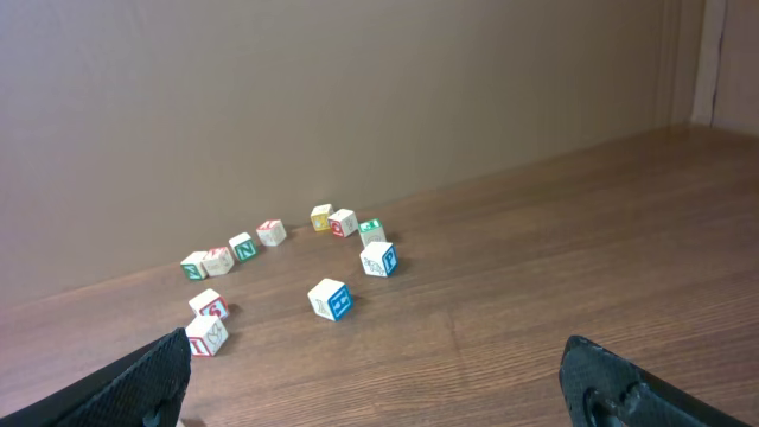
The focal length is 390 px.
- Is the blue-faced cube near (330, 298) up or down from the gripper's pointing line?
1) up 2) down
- 2
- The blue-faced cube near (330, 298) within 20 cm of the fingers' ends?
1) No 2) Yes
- 1
